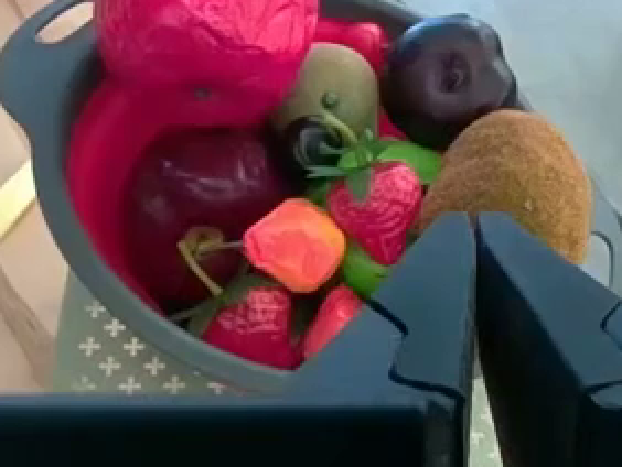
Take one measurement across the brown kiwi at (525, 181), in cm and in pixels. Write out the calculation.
True size ≈ 5.1 cm
Opposite edges: (444, 163), (591, 196)
Apparent size = √((591 - 444)² + (196 - 163)²) = 151 px
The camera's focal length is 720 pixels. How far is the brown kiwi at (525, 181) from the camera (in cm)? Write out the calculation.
Depth = focal length × true size / apparent size = 720 × 5.1 / 151 = 24.3 cm
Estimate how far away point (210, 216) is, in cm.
25.1
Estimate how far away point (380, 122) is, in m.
0.30
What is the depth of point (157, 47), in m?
0.23
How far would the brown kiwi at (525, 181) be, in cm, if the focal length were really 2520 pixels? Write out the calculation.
Depth = focal length × true size / apparent size = 2520 × 5.1 / 151 = 85.1 cm
